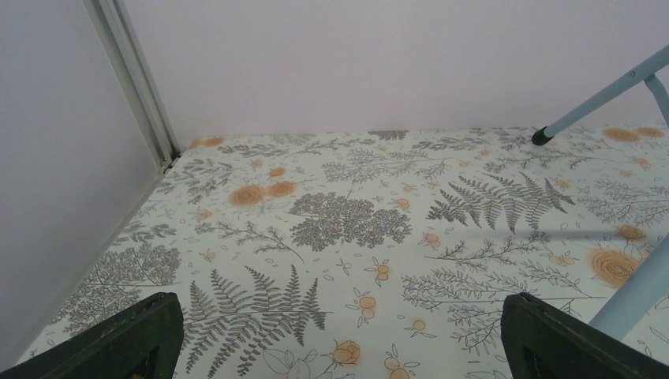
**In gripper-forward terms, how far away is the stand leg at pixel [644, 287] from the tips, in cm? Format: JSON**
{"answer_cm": 5.3}

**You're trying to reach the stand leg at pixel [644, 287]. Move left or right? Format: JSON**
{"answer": "right"}

